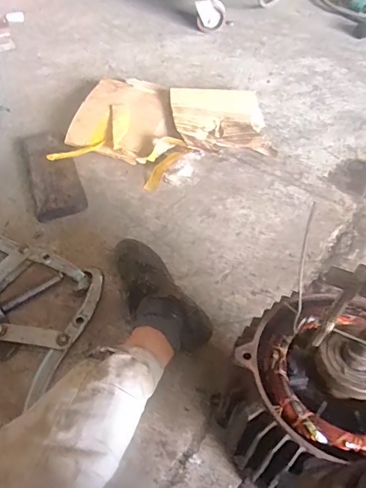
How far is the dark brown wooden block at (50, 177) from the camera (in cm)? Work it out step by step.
Endpoints: (41, 133), (63, 217)
Real size: about 22.1 cm
Size in pixels = sqrt((63 - 41)^2 + (217 - 133)^2) = 87 px
Focal length: about 440 px
Distance = focal length * real size / size in pixels = 440 * 22.1 / 87 = 111.8 cm
